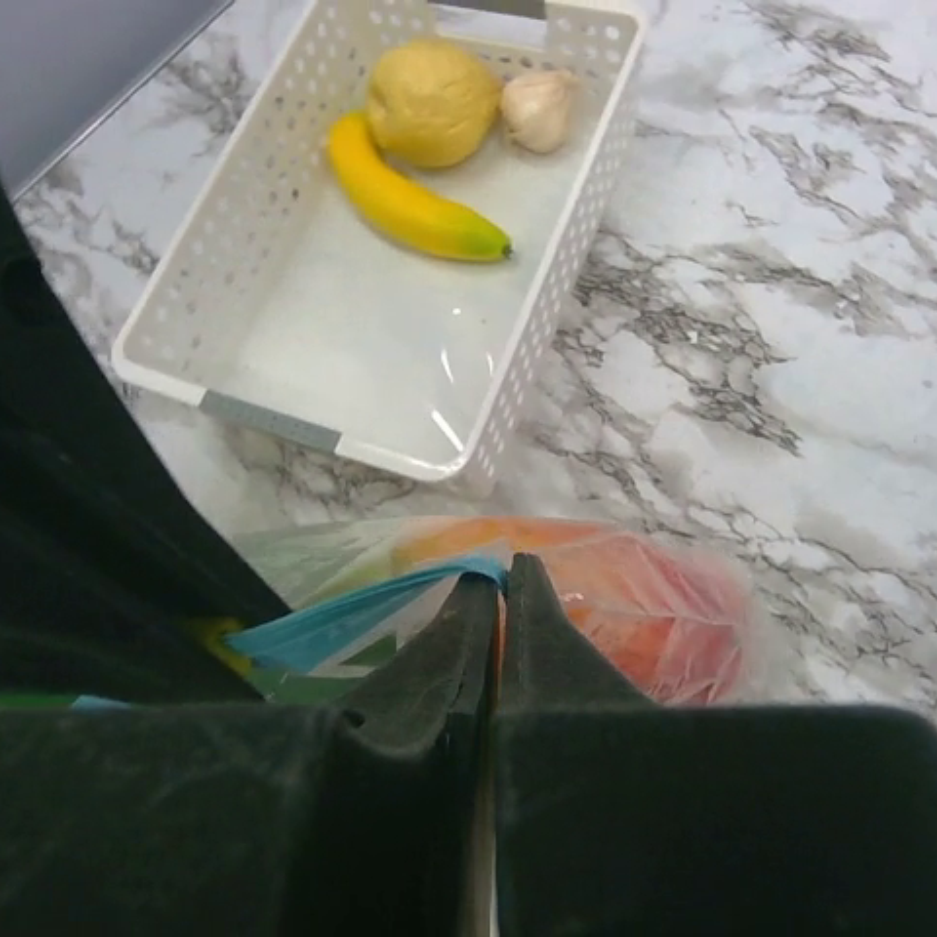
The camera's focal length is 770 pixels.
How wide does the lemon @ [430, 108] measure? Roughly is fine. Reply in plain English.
About 75 mm across.
